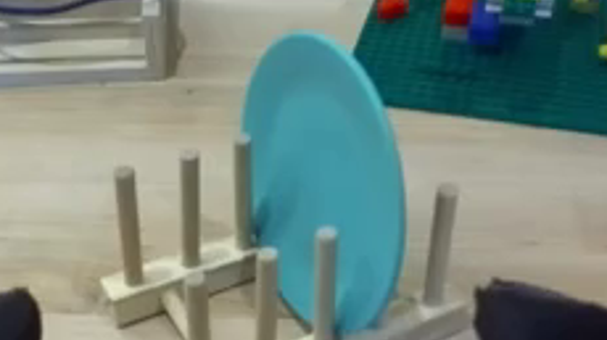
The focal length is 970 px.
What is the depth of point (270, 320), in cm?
34.0
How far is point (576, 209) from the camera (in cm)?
45.4
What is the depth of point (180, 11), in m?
0.611
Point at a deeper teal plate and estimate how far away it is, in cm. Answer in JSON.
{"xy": [325, 148], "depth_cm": 35.0}
